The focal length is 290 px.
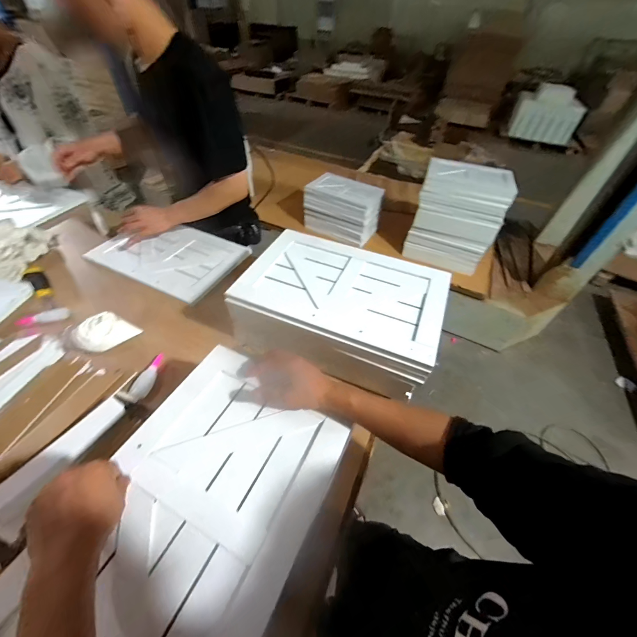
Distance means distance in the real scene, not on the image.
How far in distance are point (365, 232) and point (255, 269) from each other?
1291 mm

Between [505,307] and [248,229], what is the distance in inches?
57.36

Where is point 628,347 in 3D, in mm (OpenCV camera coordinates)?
(1955, 182, 1812)

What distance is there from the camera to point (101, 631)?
280mm

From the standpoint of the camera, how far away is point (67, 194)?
1.094 metres

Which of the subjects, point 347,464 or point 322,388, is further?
point 347,464

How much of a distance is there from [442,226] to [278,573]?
65.73 inches

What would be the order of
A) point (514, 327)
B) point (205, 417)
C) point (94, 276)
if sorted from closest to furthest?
point (205, 417) → point (94, 276) → point (514, 327)

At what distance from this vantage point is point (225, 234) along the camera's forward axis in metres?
1.016

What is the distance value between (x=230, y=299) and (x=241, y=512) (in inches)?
14.63

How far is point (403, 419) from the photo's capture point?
37.6cm

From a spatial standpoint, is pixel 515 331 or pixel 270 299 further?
pixel 515 331

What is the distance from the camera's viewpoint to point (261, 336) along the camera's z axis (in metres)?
0.651

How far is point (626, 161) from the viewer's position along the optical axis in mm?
1141

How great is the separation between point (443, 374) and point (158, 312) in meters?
1.439

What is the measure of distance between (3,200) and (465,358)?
7.074 feet

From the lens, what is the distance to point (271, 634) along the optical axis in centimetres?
36.8

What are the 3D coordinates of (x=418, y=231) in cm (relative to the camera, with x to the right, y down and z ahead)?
(57.7, -49.9, 165.3)

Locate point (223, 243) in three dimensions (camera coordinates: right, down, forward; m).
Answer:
(-0.309, -0.245, 0.934)

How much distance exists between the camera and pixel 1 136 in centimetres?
110.0

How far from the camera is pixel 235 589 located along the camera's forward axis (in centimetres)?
30.2

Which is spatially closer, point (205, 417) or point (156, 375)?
point (205, 417)

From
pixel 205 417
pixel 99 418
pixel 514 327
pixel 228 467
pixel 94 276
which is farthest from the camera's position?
pixel 514 327
